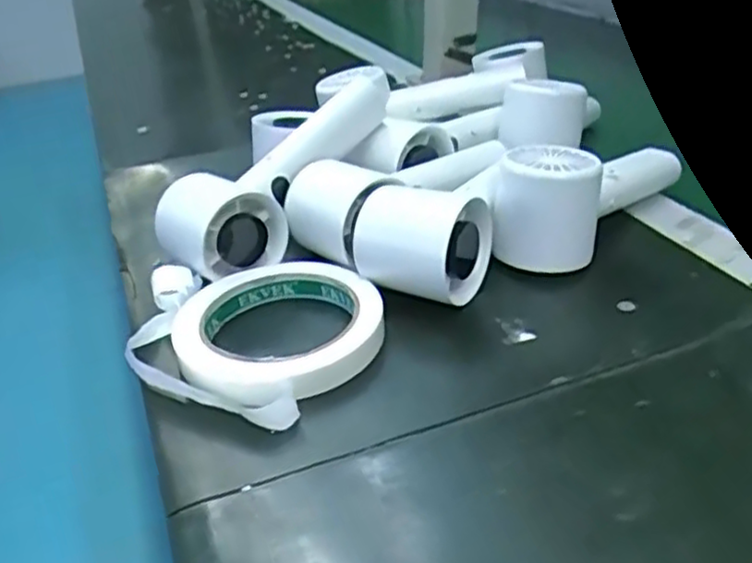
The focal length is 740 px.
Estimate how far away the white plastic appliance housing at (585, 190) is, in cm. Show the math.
Opposite edges: (497, 180), (677, 180)
Real size: about 10.9 cm
Apparent size = 677 - 497 = 180 px
Depth = focal length * real size / apparent size = 740 * 10.9 / 180 = 44.8 cm
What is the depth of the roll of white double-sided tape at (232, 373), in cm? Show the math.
Opposite edges: (125, 345), (382, 345)
Real size: about 13.3 cm
Apparent size = 382 - 125 = 257 px
Depth = focal length * real size / apparent size = 740 * 13.3 / 257 = 38.3 cm
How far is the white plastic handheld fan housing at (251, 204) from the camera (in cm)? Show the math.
Opposite edges: (156, 233), (387, 100)
Real size: about 16.5 cm
Apparent size = sqrt((387 - 156)^2 + (233 - 100)^2) = 267 px
Depth = focal length * real size / apparent size = 740 * 16.5 / 267 = 45.7 cm
